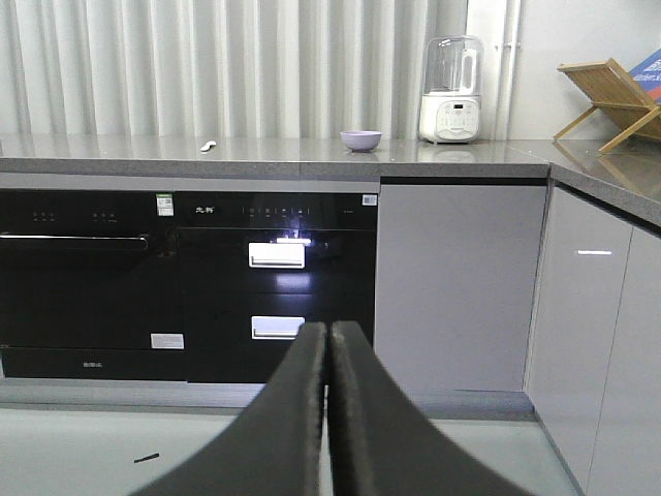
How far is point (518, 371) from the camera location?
5.287ft

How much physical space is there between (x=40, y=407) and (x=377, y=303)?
1.164m

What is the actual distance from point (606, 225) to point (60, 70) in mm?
1977

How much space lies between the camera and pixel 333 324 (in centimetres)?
11.6

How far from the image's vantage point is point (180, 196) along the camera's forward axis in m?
1.480

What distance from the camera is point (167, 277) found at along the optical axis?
1553 millimetres

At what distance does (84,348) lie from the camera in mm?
1633

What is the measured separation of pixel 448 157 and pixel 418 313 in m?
0.478

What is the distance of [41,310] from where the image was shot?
1.589 metres

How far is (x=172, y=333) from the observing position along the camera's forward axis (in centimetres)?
160.9

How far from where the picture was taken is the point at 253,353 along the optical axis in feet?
5.335

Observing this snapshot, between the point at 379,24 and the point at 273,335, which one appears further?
the point at 379,24

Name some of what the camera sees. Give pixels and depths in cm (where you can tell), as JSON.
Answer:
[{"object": "whitish spoon", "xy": [209, 146], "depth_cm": 168.4}, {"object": "black built-in appliances", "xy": [186, 279], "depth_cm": 155.6}, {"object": "wooden rack", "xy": [609, 98], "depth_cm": 172.0}, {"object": "white jug-topped appliance", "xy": [452, 91], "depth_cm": 182.7}, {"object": "pale-lilac bowl", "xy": [360, 138], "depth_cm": 157.8}, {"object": "grey countertop", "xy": [269, 155]}]

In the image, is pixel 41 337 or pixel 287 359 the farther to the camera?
pixel 41 337

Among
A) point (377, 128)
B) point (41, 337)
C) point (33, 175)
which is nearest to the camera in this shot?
point (33, 175)

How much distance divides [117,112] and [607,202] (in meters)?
1.806

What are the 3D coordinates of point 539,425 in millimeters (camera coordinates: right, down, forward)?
(662, 610, 1635)

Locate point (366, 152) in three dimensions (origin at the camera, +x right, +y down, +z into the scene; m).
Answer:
(0.114, -0.250, 1.610)
